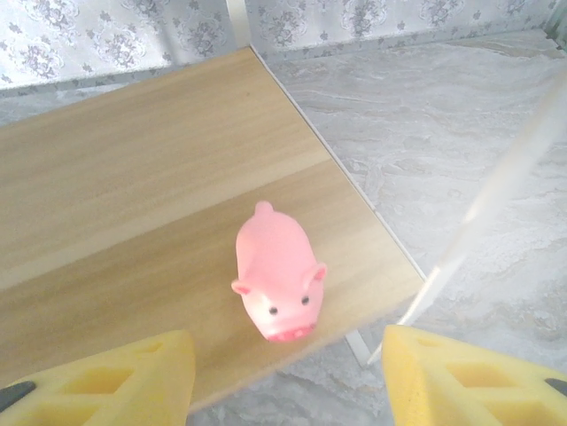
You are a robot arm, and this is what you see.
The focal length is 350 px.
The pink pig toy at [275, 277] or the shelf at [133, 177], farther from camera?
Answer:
shelf
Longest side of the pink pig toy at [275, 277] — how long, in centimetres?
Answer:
4.6
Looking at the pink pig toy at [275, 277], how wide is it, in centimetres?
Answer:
3.0
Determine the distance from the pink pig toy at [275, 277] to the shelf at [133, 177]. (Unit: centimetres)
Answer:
10.6
